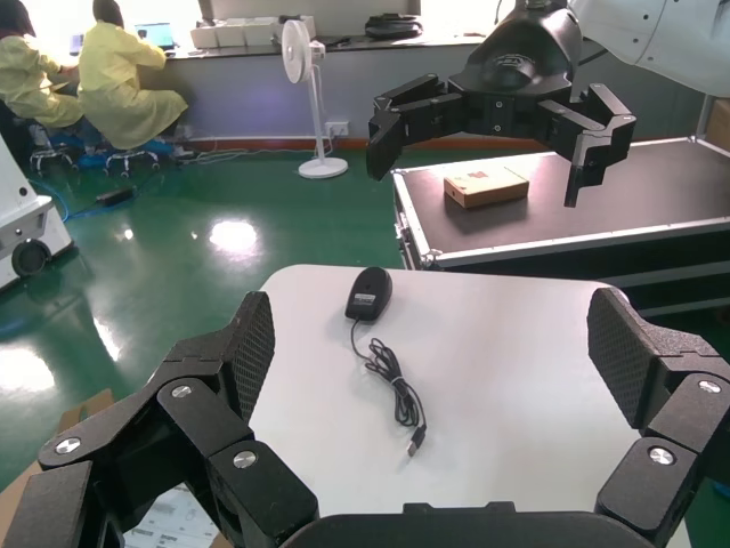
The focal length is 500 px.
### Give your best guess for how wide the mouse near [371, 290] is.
60 mm.

